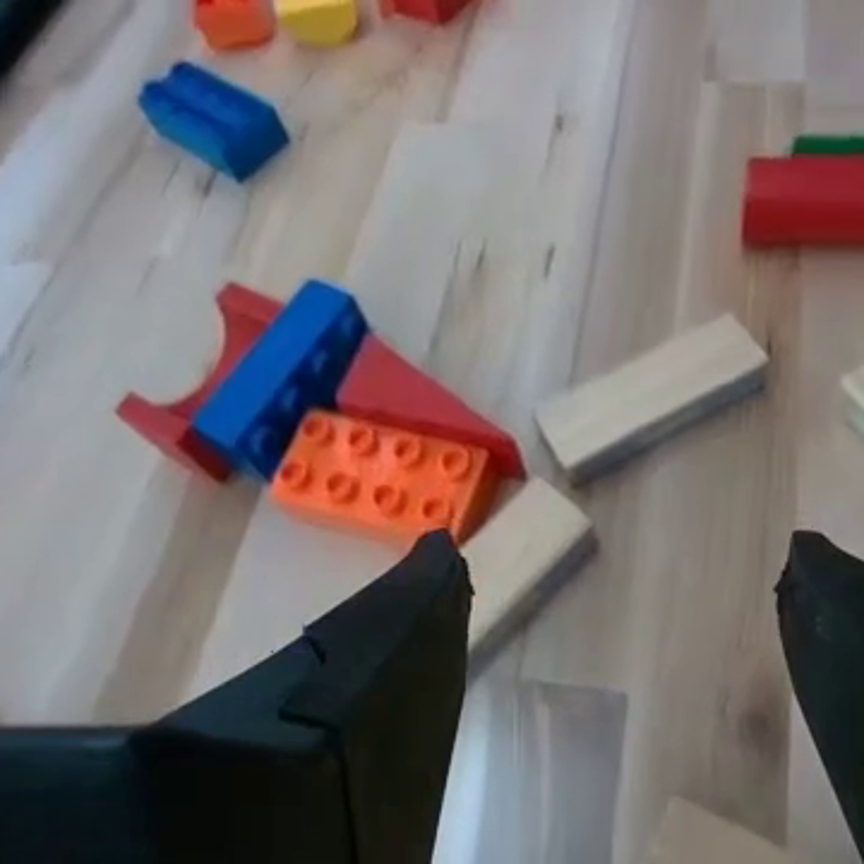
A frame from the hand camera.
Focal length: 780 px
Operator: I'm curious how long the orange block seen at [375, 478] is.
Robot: That's around 0.066 m.
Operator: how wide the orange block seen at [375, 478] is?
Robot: Probably around 0.033 m.
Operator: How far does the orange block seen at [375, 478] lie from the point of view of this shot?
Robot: About 0.240 m.
